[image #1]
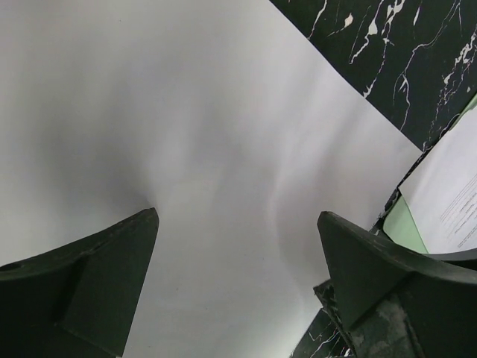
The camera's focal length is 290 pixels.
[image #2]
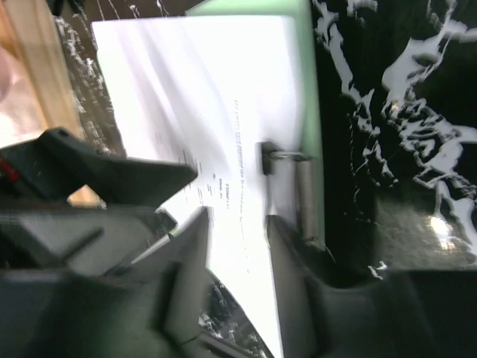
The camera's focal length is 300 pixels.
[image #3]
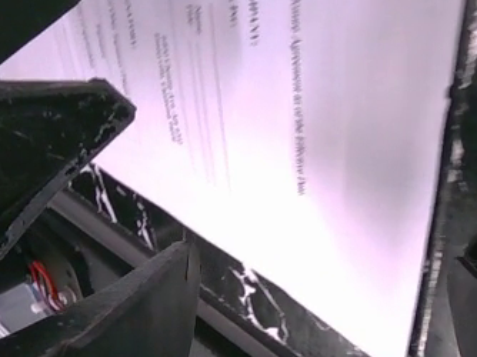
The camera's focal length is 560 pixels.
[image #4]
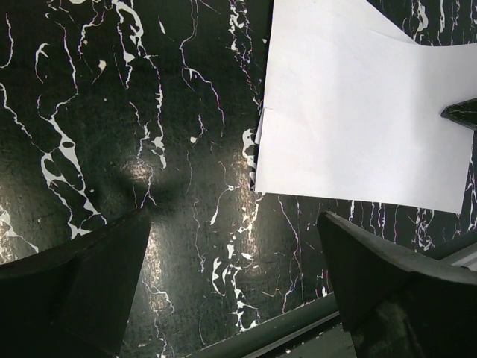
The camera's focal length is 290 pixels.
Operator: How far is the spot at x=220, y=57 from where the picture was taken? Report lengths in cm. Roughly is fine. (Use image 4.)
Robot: 26
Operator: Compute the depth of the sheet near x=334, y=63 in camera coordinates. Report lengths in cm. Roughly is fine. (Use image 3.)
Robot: 15
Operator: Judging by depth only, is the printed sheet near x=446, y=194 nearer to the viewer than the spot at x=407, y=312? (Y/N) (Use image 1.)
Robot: N
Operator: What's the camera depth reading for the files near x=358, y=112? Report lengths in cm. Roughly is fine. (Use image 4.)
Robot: 35
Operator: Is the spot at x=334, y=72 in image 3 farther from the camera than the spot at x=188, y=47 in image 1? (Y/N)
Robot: Y
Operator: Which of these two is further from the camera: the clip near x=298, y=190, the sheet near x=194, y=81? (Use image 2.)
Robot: sheet
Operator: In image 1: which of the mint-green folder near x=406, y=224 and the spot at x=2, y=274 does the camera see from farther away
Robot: mint-green folder near x=406, y=224
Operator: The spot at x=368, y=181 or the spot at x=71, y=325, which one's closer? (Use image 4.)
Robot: spot at x=71, y=325
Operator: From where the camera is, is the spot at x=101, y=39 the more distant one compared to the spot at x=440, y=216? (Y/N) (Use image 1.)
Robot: N
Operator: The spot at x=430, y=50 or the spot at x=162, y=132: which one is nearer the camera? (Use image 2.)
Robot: spot at x=430, y=50
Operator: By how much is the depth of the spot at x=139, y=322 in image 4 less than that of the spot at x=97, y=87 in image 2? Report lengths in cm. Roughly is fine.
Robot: 13
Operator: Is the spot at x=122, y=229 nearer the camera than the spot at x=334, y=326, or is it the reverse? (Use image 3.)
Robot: spot at x=334, y=326
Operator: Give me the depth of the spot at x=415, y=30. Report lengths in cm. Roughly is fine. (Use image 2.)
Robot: 10
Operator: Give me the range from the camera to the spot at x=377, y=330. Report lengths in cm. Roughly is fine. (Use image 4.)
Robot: 9
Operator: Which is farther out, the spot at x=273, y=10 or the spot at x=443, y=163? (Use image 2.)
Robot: spot at x=273, y=10
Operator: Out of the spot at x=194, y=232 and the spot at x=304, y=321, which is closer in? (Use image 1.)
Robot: spot at x=194, y=232
